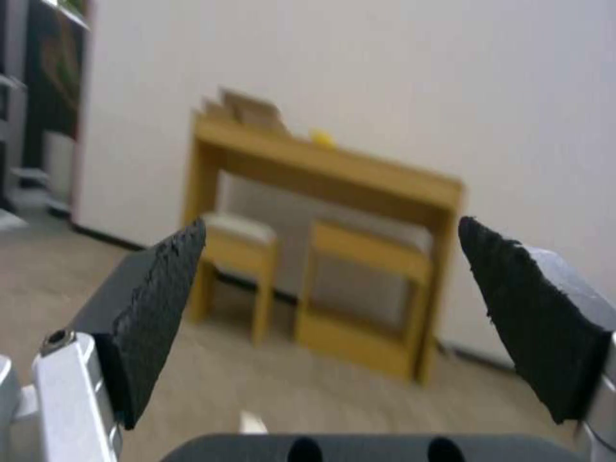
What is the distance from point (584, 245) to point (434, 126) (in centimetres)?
97.8

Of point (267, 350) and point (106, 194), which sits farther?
point (106, 194)

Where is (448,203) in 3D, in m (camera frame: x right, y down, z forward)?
(0.612, -0.090, 1.354)

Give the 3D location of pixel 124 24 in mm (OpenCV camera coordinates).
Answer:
(-1164, -981, 1974)

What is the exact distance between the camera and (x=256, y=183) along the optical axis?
1880mm

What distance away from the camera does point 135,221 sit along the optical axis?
204.6 cm

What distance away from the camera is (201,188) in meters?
1.689

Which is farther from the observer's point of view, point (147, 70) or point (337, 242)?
point (147, 70)

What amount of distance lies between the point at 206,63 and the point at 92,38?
782 mm

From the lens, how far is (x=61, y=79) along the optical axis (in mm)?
2333

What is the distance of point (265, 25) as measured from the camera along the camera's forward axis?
1.853 m

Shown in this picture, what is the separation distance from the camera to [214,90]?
193.1 cm

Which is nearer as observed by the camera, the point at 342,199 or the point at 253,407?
the point at 253,407

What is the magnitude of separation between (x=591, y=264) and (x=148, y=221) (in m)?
2.659

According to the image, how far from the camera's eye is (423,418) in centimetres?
133.2

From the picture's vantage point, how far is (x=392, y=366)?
1519 millimetres

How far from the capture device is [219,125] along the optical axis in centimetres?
152.8

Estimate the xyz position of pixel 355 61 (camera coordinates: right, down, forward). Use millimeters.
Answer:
(273, -736, 1807)

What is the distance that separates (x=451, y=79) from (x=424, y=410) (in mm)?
1329

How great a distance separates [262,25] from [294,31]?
19.3cm

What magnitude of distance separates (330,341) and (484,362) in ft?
3.399
